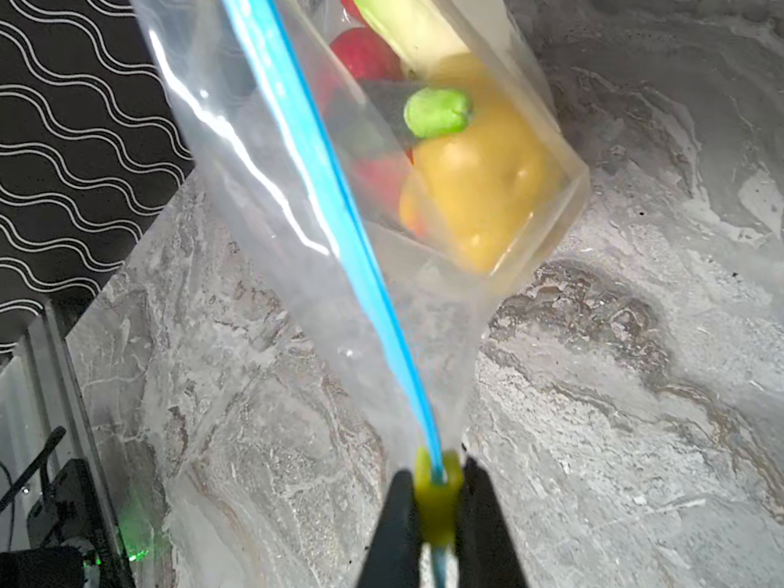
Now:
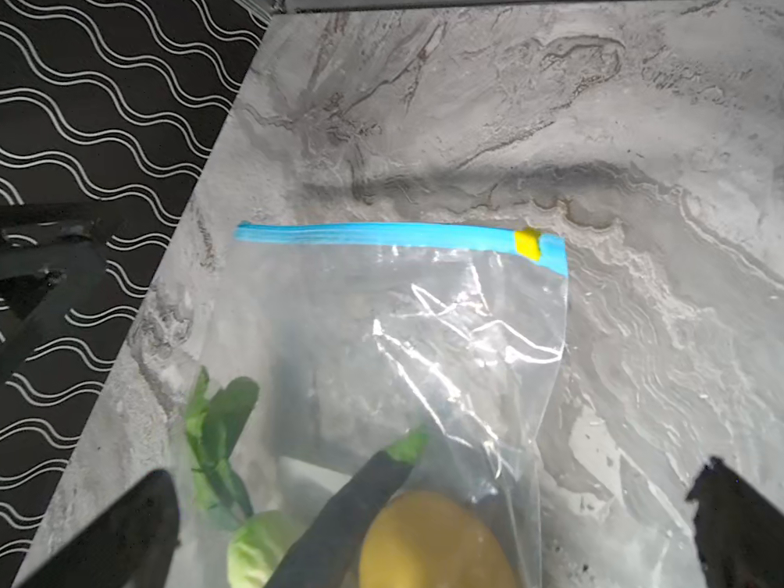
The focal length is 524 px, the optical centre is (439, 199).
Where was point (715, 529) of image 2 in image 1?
on the gripper
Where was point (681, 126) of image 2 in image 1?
out of view
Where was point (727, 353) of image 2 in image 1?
out of view
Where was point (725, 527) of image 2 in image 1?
on the gripper
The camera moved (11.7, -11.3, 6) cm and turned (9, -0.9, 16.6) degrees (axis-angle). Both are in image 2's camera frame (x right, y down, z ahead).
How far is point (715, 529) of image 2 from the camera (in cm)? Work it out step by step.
Match in image 1: it moves with the camera, so can't triangulate
Estimated depth ≈ 9.3 cm
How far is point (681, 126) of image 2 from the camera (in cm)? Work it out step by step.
Match in image 1: out of view, so can't triangulate
Estimated depth ≈ 26.3 cm
